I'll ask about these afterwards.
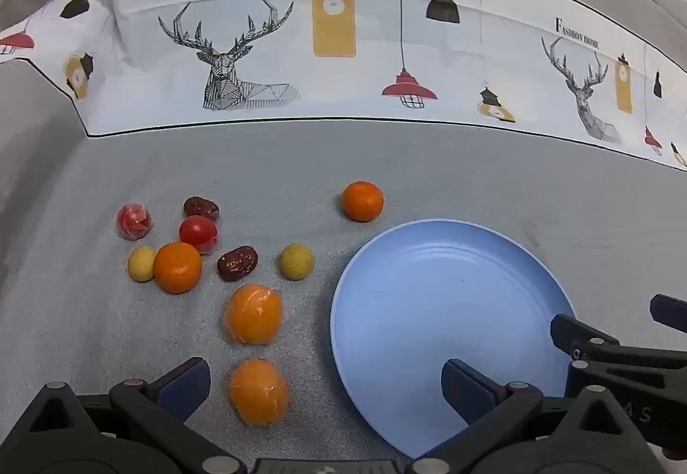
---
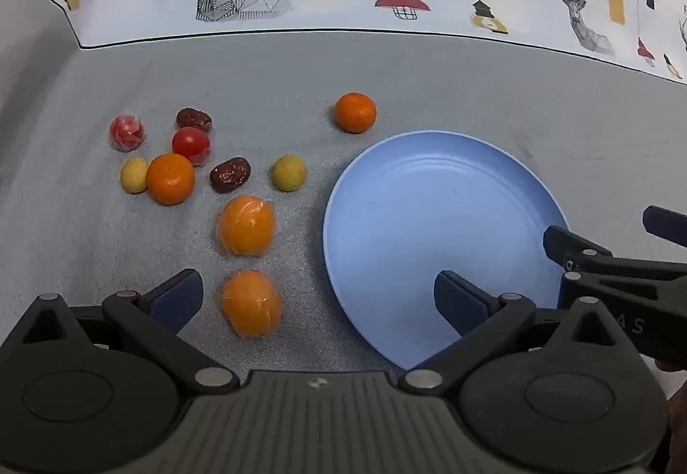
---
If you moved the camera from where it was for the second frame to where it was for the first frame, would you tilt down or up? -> up
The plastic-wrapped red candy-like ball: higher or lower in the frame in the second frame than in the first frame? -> higher
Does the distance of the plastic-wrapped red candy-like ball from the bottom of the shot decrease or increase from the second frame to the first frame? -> decrease
